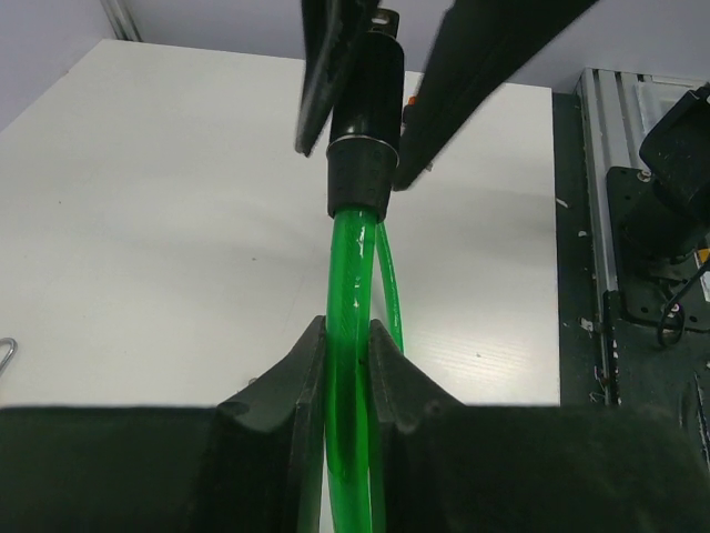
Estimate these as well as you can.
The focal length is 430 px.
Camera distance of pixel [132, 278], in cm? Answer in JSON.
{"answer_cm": 42.1}
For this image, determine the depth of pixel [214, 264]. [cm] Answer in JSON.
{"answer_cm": 42.9}
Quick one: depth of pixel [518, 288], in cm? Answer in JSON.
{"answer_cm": 40.9}
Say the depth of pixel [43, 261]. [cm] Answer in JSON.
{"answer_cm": 43.5}
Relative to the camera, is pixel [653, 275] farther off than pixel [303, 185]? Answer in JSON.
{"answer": false}
